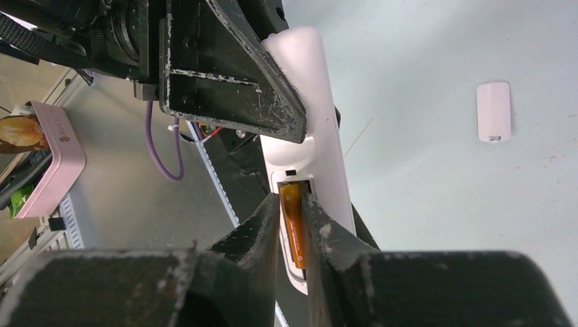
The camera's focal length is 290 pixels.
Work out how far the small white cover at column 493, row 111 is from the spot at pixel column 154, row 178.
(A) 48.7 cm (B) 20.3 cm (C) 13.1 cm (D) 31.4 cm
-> (A) 48.7 cm
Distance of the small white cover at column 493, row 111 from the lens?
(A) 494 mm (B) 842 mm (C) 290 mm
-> (C) 290 mm
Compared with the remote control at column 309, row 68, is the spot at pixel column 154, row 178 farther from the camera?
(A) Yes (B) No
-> (A) Yes
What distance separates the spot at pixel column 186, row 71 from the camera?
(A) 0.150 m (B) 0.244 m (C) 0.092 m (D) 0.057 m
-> (A) 0.150 m
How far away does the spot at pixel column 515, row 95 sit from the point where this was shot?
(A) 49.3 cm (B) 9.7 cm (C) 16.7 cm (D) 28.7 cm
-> (D) 28.7 cm
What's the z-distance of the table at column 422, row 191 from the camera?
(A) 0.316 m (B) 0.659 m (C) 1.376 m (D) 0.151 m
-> (A) 0.316 m
